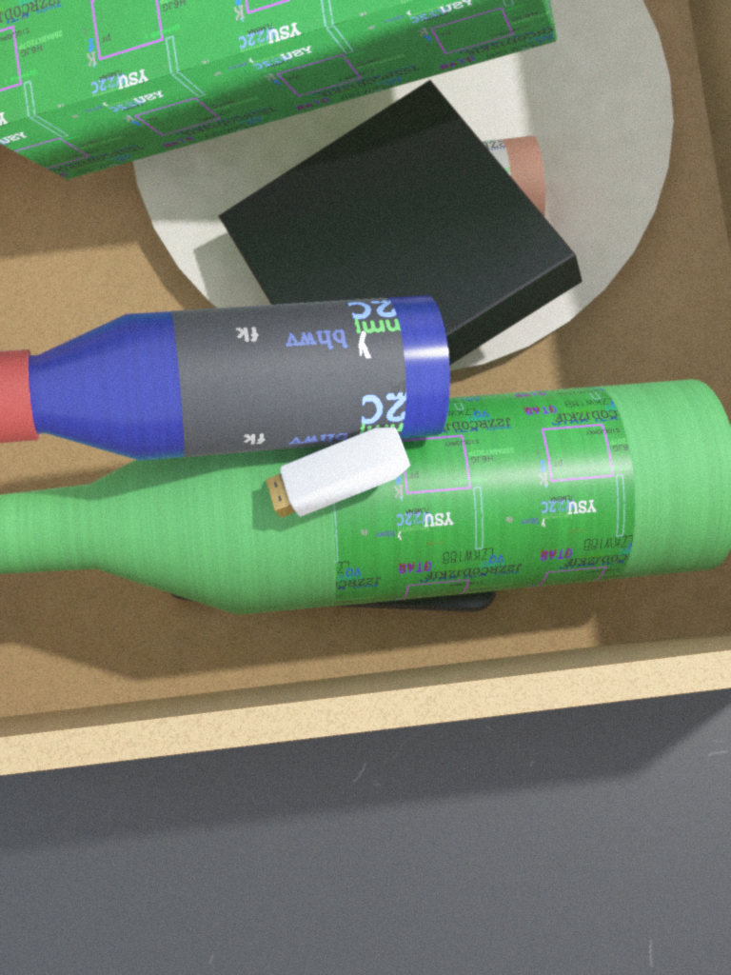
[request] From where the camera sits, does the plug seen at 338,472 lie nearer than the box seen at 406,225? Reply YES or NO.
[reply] YES
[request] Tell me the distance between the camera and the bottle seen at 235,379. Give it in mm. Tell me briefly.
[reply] Depth: 369 millimetres.
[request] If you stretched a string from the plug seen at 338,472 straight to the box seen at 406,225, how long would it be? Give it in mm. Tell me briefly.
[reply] Estimated: 143 millimetres.
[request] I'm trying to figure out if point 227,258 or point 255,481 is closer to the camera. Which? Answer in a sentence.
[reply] The closer one is point 255,481.
